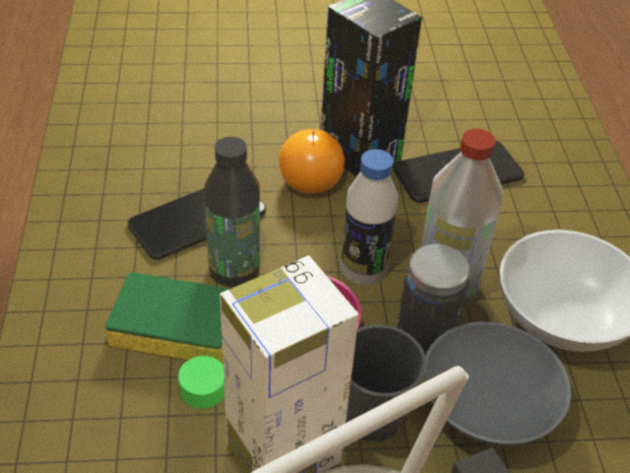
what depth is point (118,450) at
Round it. The depth is 31 inches.
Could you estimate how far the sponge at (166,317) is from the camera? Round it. Somewhere near 34 inches.
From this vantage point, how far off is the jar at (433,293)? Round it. Roughly 32 inches.
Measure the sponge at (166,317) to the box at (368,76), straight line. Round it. Best guess: 13 inches.
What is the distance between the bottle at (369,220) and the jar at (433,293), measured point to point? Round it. They're about 4 inches apart.
